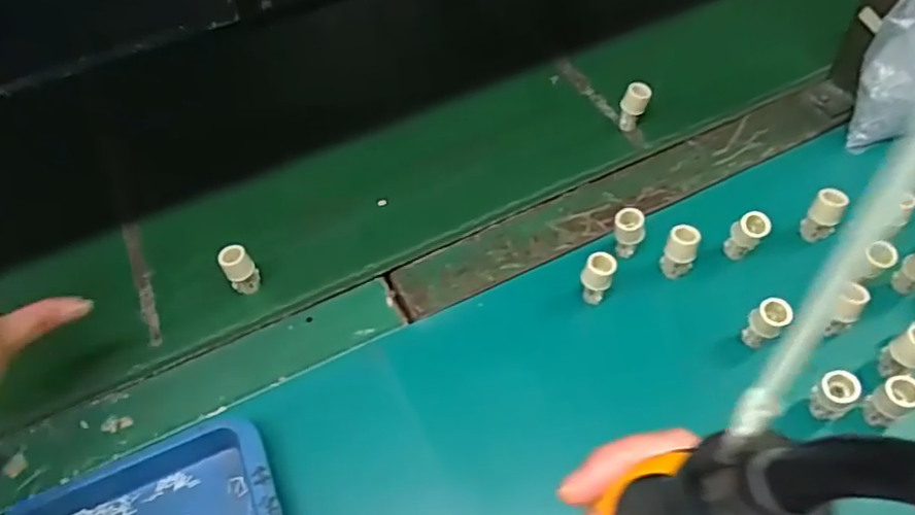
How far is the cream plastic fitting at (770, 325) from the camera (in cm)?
41.3
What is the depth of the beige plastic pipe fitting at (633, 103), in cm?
55.2
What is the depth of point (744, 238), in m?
0.449
